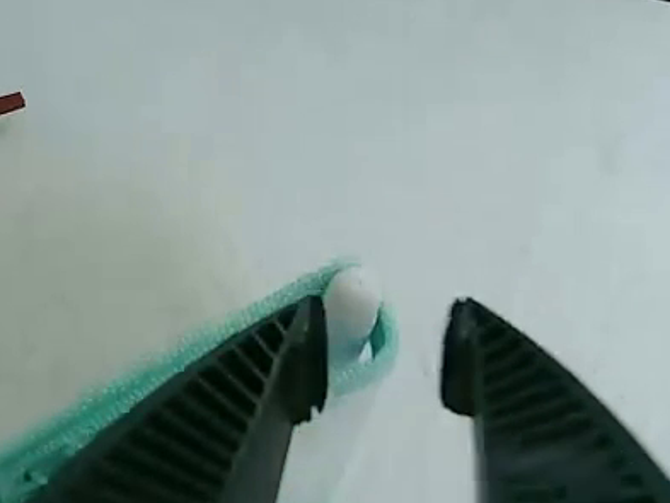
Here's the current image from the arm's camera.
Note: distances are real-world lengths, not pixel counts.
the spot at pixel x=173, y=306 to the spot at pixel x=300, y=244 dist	7.1cm
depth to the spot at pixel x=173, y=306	39.0cm
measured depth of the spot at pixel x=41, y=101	43.3cm
